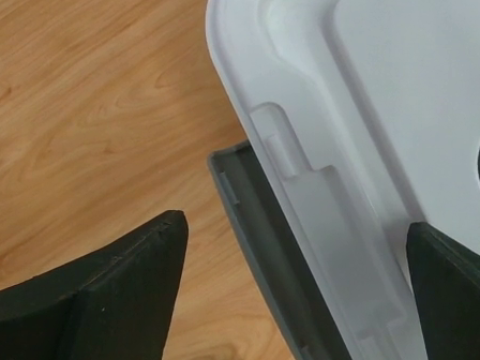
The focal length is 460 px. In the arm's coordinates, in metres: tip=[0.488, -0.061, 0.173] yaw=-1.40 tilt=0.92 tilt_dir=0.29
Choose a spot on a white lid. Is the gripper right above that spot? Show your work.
White lid: pixel (410, 23)
Spot straight below the gripper: (296, 226)
Gap right in the picture ≈ 0.035 m
Gap up in the picture ≈ 0.064 m
Picture right, in the arm's axes = (cos(yaw), sin(yaw)) = (cos(-1.40), sin(-1.40)) = (0.170, -0.985)
Picture up, in the arm's axes = (-sin(yaw), cos(yaw)) = (0.985, 0.170)
Move = gap right × picture right + gap up × picture up = 0.035 × (0.170, -0.985) + 0.064 × (0.985, 0.170) = (0.069, -0.024) m
Goal = tip + move = (0.488, -0.061) + (0.069, -0.024) = (0.557, -0.085) m
Length of the move = √(0.069² + (-0.024)²) = 0.073 m
Lined up (within 0.02 m)? 0.073 ≥ 0.02, so no
